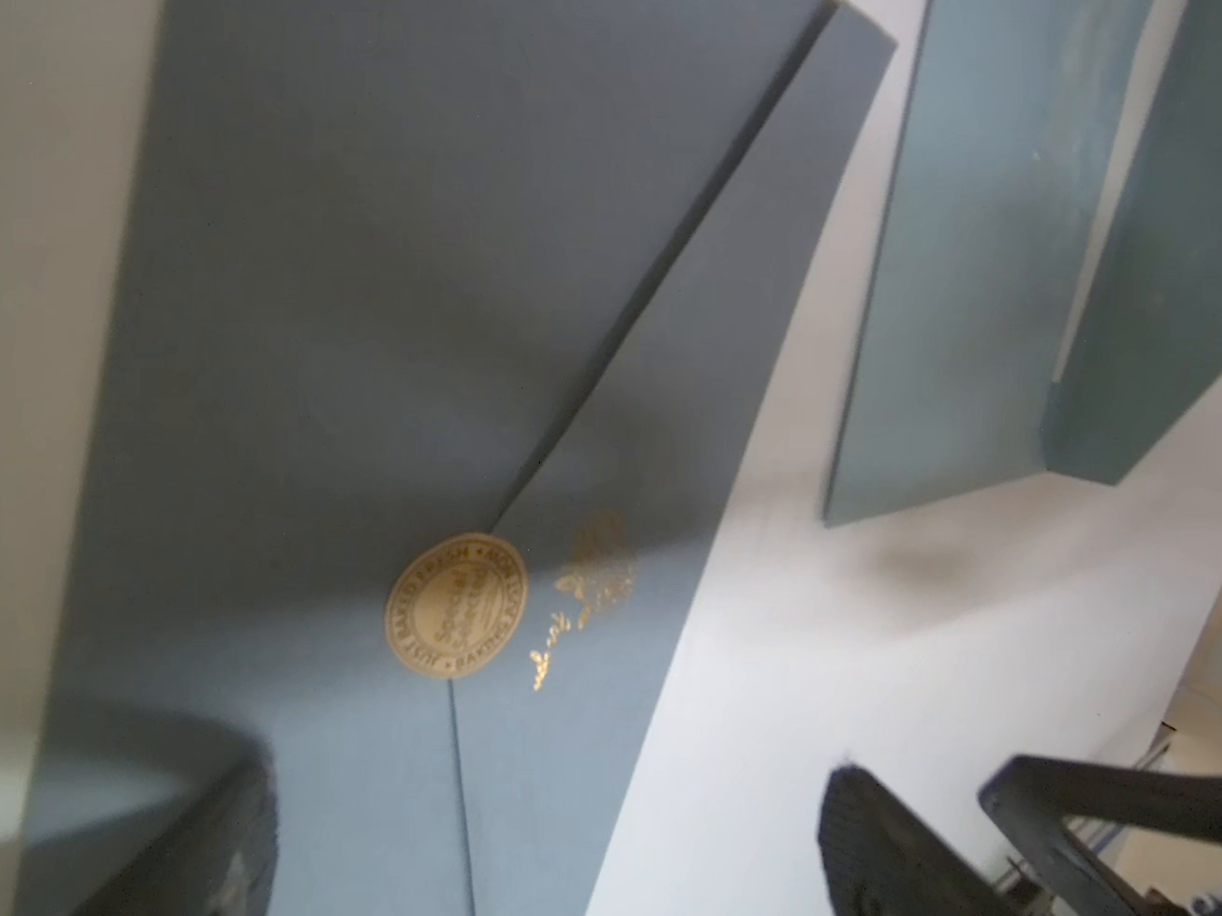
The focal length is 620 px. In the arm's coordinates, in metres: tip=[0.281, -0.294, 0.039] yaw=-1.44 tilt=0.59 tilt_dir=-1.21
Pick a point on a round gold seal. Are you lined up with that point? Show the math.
Round gold seal: at (457, 605)
Where the gripper would land: (479, 704)
Offset right in the image: about -0.003 m
Offset up in the image: about 0.022 m
Image right, in the arm's axes = (cos(yaw), sin(yaw)) = (cos(-1.44), sin(-1.44)) = (0.130, -0.991)
Image up, in the arm's axes = (-sin(yaw), cos(yaw)) = (0.991, 0.130)
Move = offset right * image right + offset up * image up = -0.003 * (0.130, -0.991) + 0.022 * (0.991, 0.130) = (0.021, 0.006) m
New position = tip + move = (0.281, -0.294) + (0.021, 0.006) = (0.302, -0.288) m
Distance to move = sqrt(0.021^2 + 0.006^2) = 0.022 m
Lined up (within 0.02 m)? 0.022 >= 0.02, so no
